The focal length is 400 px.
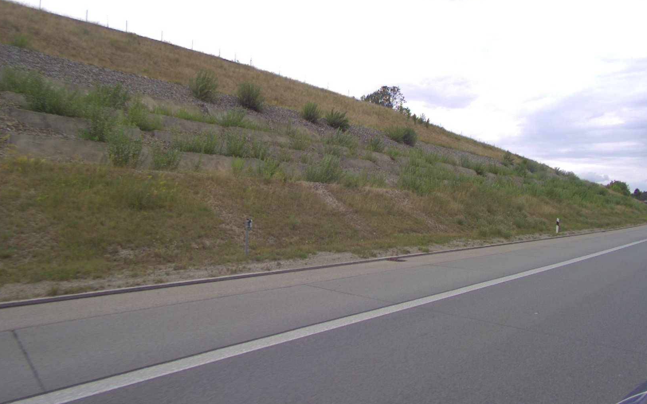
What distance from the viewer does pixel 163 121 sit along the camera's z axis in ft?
70.5

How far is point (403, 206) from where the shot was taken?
2082 cm

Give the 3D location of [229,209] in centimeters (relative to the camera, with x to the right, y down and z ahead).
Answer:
(-320, 27, 1332)

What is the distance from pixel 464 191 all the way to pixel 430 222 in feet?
34.0

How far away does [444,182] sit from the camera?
91.7 feet

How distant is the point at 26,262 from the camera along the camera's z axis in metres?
7.87

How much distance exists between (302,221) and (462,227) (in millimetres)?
10946

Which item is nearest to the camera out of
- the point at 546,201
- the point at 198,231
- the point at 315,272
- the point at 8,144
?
the point at 315,272

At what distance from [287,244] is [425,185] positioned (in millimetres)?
14592

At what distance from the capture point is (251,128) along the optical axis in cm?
2705

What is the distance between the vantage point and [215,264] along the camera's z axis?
9575 millimetres

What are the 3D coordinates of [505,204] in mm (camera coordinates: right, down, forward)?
(13182, 179, 29187)

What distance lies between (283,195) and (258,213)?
2555 mm

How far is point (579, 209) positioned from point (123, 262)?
45531 mm

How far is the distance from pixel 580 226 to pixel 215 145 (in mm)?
29521

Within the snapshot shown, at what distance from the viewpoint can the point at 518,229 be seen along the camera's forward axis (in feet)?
80.0

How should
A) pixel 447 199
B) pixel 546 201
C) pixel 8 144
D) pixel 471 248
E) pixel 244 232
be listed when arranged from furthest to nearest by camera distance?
pixel 546 201 → pixel 447 199 → pixel 471 248 → pixel 8 144 → pixel 244 232

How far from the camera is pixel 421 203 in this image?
22.6 meters

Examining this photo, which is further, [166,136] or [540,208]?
[540,208]

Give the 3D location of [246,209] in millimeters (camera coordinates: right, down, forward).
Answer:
(-2700, 250, 13803)

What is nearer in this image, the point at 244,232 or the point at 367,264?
the point at 367,264

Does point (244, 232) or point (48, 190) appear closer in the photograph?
point (48, 190)

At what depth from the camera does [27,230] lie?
8.73m
